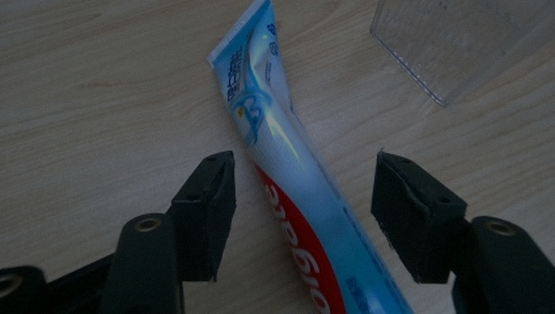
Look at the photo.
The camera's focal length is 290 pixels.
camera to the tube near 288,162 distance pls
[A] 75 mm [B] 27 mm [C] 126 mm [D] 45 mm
[C]
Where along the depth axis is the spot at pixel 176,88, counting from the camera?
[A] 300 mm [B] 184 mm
[B]
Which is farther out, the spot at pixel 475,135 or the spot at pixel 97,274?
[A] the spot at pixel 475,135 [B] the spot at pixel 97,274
[A]
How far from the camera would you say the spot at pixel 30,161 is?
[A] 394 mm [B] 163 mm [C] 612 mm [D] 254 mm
[B]
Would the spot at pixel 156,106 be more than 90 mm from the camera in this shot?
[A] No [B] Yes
[B]
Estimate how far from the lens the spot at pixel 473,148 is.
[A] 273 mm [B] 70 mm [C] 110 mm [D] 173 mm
[D]
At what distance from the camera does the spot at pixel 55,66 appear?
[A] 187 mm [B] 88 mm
[A]
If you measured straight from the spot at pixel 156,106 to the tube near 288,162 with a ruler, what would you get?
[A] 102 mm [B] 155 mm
[A]
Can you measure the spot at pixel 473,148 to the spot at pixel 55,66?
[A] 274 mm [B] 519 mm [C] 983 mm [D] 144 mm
[A]
